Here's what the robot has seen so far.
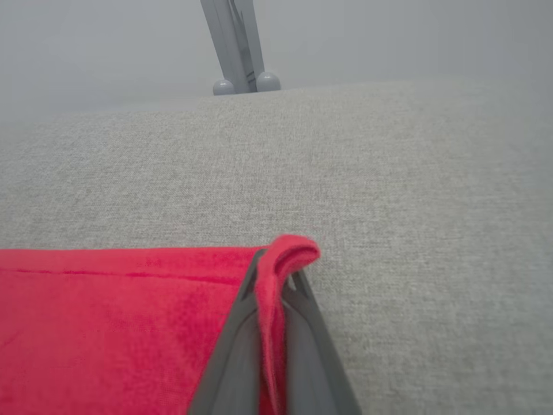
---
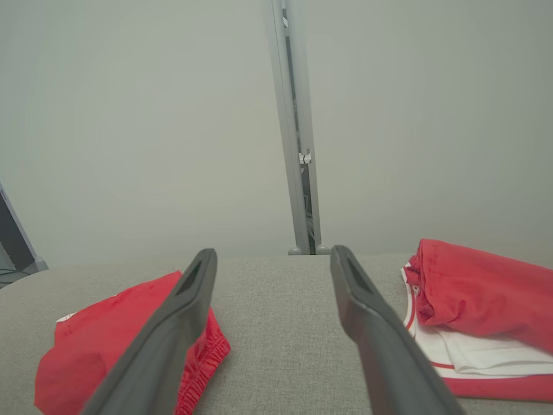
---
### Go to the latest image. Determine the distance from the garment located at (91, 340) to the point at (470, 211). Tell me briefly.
Roughly 29.8 inches in a straight line.

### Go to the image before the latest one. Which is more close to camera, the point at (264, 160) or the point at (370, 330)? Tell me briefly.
The point at (370, 330), by the look of it.

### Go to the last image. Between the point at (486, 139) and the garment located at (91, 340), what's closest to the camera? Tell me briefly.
The garment located at (91, 340), by the look of it.

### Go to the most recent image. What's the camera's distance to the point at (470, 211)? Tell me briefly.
I'd say 26.2 inches.

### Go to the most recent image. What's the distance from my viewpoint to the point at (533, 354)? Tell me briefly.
The camera is 8.5 inches from the point at (533, 354).

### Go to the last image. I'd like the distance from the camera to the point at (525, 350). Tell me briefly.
Around 8.6 inches.

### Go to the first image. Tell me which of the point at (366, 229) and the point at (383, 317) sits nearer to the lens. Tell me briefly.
Should be the point at (383, 317).

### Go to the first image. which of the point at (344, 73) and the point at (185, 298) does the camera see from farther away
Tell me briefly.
It's the point at (344, 73).

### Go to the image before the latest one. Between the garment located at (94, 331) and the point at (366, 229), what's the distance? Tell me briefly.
It comes to 4.2 inches.

